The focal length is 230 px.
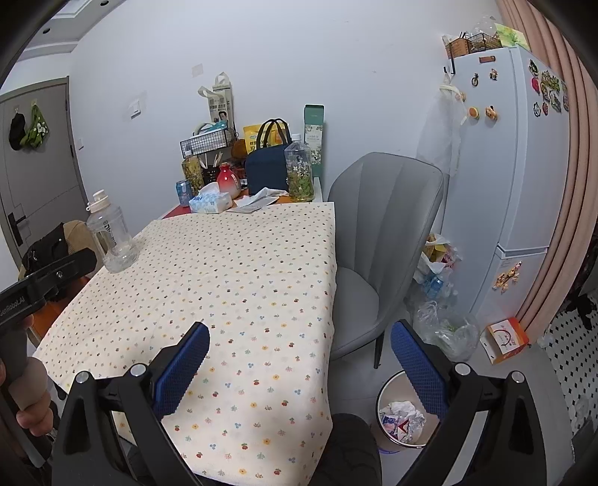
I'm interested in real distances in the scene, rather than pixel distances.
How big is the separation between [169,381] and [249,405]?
20.7 cm

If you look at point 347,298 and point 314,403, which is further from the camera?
point 347,298

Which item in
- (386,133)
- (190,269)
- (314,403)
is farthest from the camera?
(386,133)

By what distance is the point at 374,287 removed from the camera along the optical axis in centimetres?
80.4

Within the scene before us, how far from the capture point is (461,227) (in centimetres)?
96.5

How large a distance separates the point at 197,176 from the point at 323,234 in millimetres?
703

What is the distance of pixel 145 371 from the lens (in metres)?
0.063

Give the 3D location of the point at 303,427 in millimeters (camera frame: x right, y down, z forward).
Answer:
(5, 189, 203)

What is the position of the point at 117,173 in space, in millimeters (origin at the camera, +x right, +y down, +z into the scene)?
(-1263, -578, 1148)

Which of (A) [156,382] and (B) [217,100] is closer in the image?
(A) [156,382]

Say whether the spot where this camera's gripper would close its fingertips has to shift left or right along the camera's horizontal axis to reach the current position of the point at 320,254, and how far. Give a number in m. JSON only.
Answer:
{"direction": "right", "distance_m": 0.045}

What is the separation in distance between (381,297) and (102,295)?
2.702 ft

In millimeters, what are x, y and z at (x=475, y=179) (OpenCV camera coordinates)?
(809, -351, 779)

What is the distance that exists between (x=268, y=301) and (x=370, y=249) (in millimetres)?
541

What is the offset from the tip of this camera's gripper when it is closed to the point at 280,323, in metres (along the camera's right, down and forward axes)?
(-0.028, 0.064, 0.207)

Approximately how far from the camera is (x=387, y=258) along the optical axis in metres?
0.710

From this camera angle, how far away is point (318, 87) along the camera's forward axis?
2.877 ft

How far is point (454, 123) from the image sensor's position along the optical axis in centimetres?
79.9

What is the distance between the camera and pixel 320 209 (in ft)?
2.260

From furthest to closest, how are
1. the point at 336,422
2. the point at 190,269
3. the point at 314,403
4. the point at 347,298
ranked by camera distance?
the point at 347,298 → the point at 190,269 → the point at 336,422 → the point at 314,403

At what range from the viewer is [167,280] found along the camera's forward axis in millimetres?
448

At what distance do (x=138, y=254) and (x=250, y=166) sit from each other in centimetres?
50.3

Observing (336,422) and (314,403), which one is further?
(336,422)

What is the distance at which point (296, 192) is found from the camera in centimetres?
75.5

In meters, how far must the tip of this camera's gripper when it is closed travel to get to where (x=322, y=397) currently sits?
0.184

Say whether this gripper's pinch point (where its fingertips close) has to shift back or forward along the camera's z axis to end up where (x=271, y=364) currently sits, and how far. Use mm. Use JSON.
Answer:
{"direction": "forward", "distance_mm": 147}

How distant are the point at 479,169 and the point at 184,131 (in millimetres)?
1494
